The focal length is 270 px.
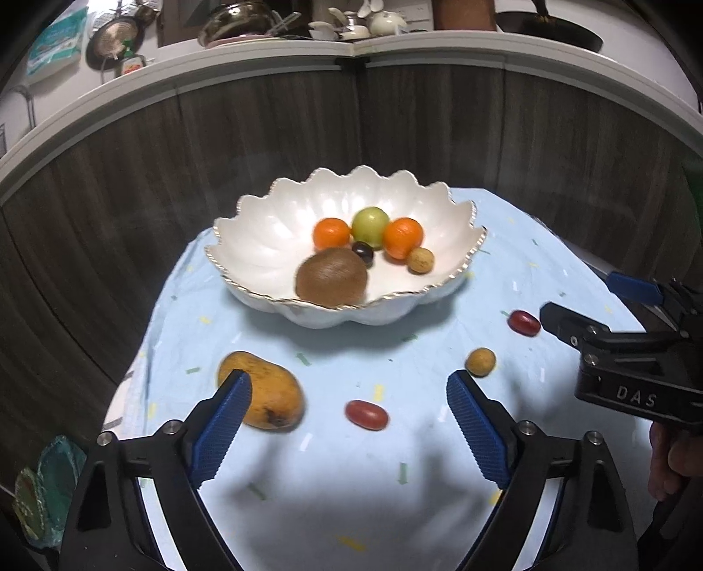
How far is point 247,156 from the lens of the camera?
46.6 cm

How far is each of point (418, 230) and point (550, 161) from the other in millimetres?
352

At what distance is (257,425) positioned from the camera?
155 mm

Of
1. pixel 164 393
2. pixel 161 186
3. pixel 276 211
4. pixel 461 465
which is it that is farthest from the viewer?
pixel 161 186

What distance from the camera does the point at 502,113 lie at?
0.355 m

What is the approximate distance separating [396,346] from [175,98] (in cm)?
52.0

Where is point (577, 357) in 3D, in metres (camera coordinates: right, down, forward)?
(0.209, 0.054, 0.176)

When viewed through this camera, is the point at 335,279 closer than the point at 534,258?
Yes

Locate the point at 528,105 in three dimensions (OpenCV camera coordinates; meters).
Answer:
(0.322, -0.345, 0.308)

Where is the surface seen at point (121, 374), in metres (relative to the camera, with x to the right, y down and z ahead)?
(-0.515, 0.173, 0.438)

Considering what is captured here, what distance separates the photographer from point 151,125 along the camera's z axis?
0.298 meters

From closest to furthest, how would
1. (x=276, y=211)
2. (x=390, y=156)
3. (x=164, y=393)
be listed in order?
(x=164, y=393), (x=276, y=211), (x=390, y=156)

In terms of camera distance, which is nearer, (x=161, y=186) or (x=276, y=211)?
(x=276, y=211)

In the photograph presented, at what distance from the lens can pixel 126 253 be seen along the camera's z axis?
370 mm

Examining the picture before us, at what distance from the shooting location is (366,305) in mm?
169

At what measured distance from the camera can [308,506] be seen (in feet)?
0.418

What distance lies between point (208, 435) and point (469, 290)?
258 millimetres

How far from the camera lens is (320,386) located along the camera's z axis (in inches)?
7.67

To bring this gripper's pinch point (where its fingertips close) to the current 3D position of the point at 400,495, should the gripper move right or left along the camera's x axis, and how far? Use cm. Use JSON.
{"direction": "right", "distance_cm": 3.2}

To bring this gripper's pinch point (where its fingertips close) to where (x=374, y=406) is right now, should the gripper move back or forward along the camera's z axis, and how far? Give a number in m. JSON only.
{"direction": "forward", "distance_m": 0.037}

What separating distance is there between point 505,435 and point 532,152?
1.712 ft

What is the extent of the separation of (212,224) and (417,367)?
480 millimetres

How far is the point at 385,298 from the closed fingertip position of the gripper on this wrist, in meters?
0.052

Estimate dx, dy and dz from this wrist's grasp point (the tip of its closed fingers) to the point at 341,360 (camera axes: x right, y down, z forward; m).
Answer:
(-0.005, 0.015, 0.081)

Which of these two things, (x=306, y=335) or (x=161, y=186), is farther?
(x=161, y=186)

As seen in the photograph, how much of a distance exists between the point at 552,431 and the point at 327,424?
0.166m

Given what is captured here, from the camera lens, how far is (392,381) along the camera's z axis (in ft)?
0.633
